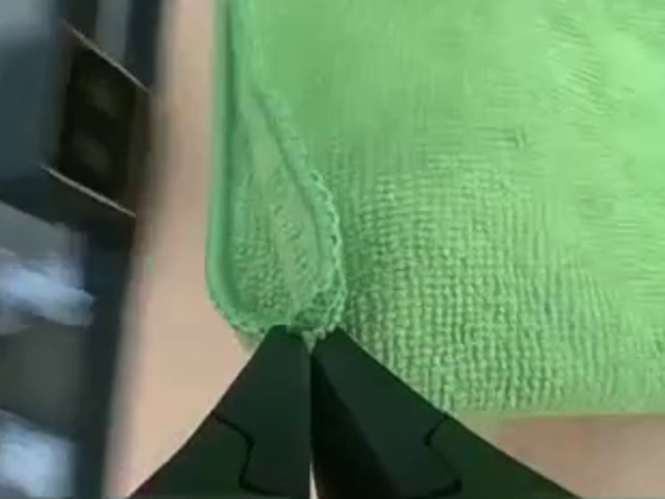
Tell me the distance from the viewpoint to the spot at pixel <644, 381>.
14.0 cm
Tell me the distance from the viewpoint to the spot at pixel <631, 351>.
14.1 cm
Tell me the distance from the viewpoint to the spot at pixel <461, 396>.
13.5 cm
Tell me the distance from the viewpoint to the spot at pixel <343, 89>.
16.4 cm
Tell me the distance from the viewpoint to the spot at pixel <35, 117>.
16.2 cm
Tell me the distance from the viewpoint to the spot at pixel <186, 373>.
19.3 cm
